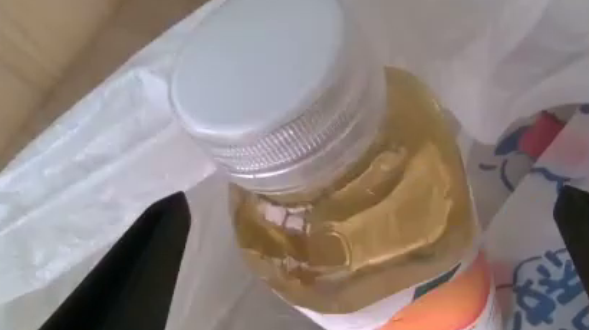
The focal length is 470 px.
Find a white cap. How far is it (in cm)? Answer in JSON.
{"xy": [279, 81], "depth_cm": 7.5}
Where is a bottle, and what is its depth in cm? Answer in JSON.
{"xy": [321, 125], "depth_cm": 7.4}
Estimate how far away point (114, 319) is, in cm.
8.2
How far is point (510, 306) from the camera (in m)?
0.216
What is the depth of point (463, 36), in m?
0.195
